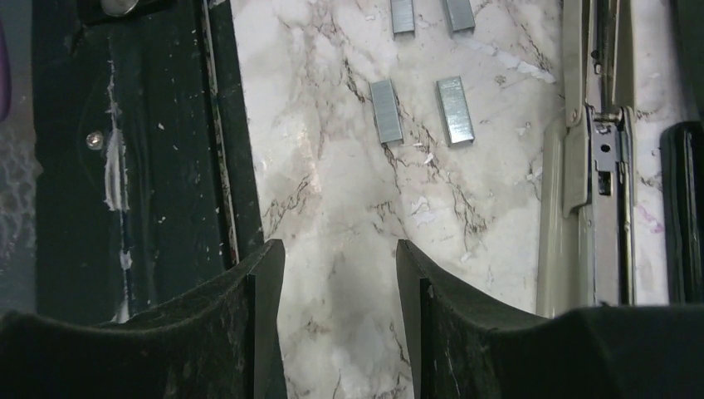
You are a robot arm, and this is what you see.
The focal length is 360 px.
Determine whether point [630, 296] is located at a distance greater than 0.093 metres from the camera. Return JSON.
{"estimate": true}
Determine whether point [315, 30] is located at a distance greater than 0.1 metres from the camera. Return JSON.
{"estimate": true}
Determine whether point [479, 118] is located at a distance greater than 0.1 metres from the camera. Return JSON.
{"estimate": true}
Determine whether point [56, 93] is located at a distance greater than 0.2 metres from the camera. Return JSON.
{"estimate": true}
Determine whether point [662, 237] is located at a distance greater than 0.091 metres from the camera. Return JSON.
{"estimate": true}
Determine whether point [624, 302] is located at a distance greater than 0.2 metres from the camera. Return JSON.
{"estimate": false}
